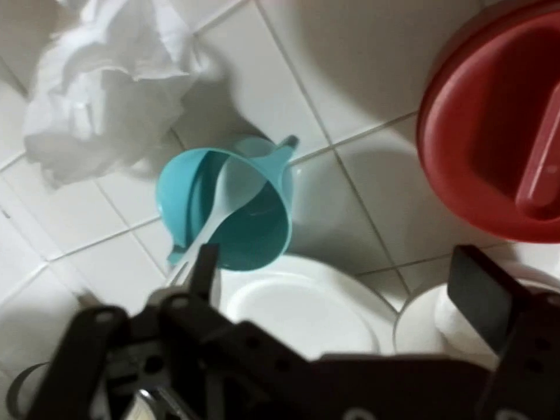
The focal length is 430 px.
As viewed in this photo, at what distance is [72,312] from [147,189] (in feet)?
0.705

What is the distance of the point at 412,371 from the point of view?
9.3 centimetres

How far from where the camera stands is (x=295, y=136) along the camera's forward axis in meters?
0.307

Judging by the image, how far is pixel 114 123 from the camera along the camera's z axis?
12.70 inches

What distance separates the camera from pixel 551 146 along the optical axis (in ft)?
0.644

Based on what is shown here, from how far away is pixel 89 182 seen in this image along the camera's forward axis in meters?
0.396

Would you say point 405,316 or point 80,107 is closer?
point 405,316

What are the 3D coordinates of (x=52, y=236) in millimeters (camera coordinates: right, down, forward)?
(-249, 29, 454)

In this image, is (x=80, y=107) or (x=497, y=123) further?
(x=80, y=107)

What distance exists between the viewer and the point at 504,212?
0.225m

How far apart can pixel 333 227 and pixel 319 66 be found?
0.124 m

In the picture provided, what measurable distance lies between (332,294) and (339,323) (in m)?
0.035

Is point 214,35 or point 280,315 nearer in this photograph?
point 214,35

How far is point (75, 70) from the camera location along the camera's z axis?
0.295 m

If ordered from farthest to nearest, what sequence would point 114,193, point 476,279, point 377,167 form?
point 114,193
point 377,167
point 476,279

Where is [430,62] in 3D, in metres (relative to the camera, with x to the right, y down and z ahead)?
(0.088, -0.087, 0.258)

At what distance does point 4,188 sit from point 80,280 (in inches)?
5.03

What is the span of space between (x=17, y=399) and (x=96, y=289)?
13.1cm

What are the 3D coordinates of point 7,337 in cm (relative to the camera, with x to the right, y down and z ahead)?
(-27.6, 12.9, 41.8)

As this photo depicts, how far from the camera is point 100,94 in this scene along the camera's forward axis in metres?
0.311

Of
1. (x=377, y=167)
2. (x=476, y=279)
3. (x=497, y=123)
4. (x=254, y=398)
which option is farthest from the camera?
(x=377, y=167)

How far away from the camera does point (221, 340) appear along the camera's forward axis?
3.59 inches

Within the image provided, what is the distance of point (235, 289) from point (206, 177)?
4.45 inches
